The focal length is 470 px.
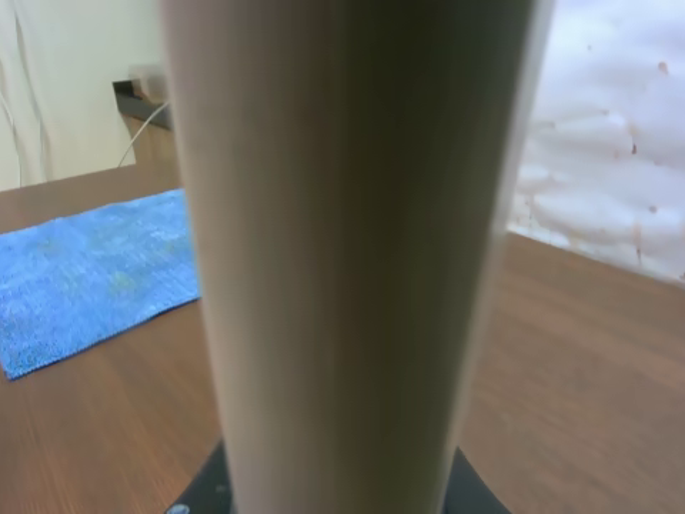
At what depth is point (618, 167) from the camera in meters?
0.44

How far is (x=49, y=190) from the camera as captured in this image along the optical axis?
69.4 cm

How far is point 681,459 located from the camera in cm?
26.7

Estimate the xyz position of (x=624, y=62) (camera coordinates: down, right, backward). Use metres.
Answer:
(-0.170, 0.246, -0.412)

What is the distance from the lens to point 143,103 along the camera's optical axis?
4.463ft

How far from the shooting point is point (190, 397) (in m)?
0.31

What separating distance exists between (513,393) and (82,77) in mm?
1447

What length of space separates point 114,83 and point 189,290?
4.020ft

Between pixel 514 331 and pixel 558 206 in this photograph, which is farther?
pixel 558 206

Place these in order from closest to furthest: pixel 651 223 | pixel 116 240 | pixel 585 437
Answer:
pixel 585 437 → pixel 651 223 → pixel 116 240

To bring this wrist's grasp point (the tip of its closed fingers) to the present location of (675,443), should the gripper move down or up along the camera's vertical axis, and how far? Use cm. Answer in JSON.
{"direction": "down", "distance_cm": 7.8}

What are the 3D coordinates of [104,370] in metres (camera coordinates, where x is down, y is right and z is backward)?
(0.083, -0.174, -0.336)

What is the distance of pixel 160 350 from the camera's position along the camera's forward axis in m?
0.36

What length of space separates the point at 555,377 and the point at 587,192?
223 mm

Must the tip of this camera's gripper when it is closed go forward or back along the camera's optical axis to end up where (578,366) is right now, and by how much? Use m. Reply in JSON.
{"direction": "forward", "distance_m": 0.238}

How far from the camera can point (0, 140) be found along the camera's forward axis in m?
1.22

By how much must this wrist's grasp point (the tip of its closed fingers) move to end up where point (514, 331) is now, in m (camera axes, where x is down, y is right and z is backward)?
(0.028, 0.138, -0.274)

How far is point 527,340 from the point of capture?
36.4 centimetres

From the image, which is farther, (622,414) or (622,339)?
(622,339)

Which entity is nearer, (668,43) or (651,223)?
(668,43)

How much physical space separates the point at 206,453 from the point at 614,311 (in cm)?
33.9

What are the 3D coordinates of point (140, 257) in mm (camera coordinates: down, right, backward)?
(1, -213, -487)

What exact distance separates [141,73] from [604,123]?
1.37 metres

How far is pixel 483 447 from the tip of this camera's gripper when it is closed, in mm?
211

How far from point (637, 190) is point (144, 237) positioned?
0.51 m

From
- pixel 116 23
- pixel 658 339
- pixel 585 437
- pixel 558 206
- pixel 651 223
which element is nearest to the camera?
pixel 585 437

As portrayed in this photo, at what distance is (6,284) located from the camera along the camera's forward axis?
0.44 metres
